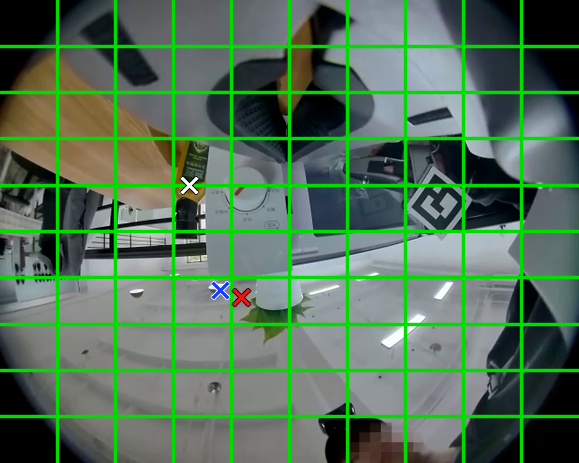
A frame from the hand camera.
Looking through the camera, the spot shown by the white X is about 0.17 m away.
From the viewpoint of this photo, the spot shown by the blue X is 3.88 m away.
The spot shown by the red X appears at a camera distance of 5.53 m.
